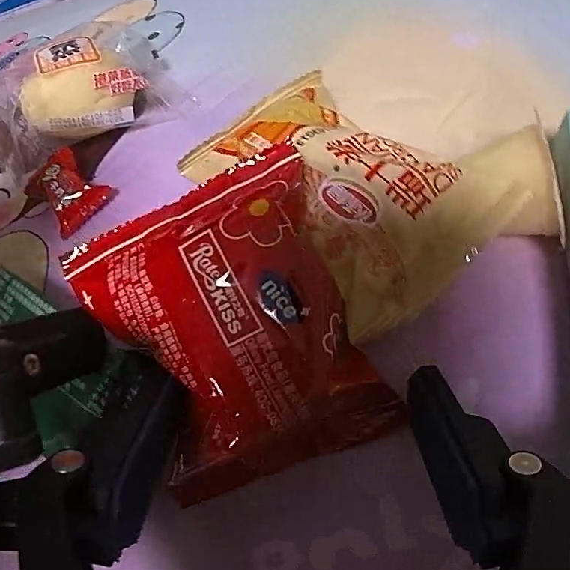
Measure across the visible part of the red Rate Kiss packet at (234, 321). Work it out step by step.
Actual span: about 7.4 cm
Edge pixels: (176, 202), (303, 459)
Apparent span = sqrt((303 - 176)^2 + (459 - 202)^2) = 287 px
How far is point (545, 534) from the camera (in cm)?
5.3
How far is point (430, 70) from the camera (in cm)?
20.0
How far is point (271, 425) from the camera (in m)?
0.10
